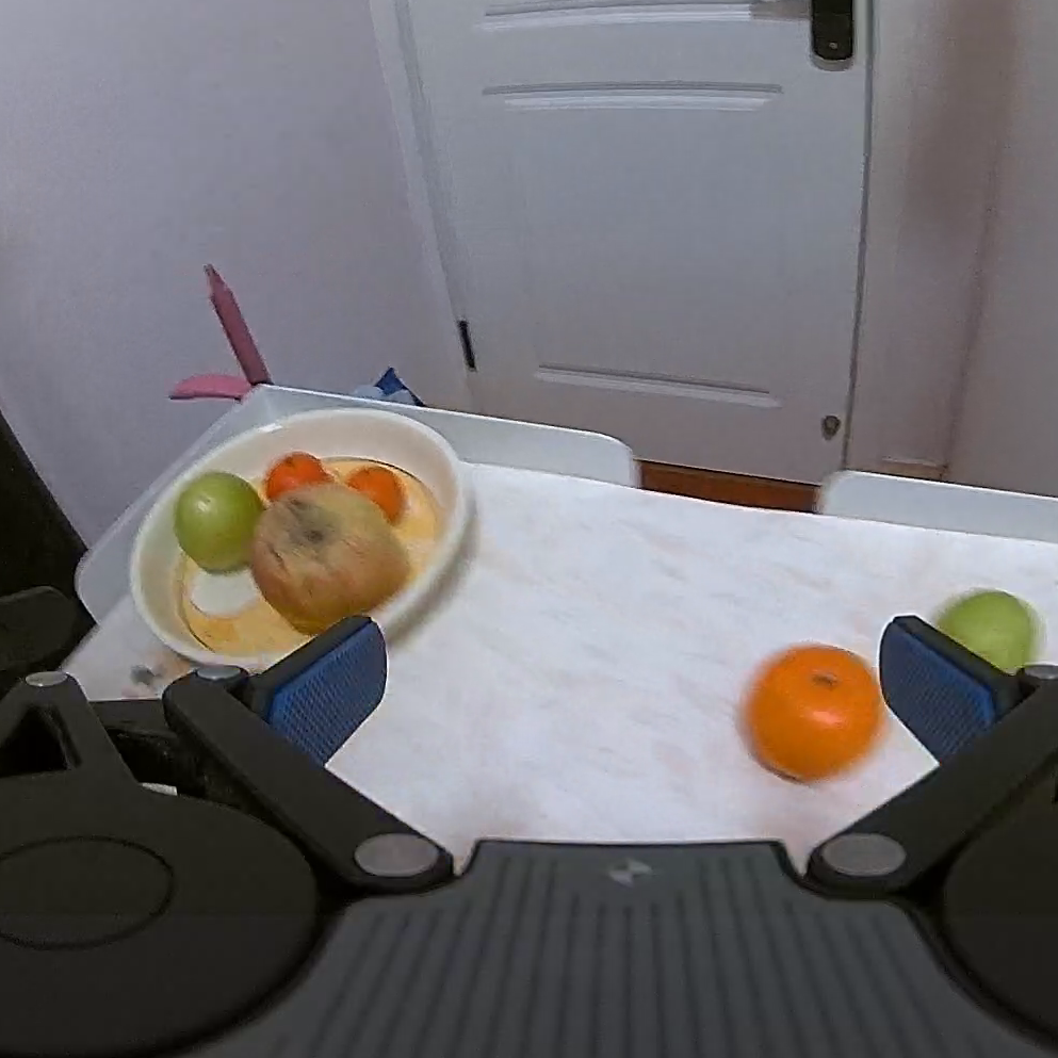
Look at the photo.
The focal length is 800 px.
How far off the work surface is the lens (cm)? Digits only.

31.2

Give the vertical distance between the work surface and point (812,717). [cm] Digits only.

3.9

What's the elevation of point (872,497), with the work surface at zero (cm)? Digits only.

2.2

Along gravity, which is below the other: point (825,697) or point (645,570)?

point (645,570)

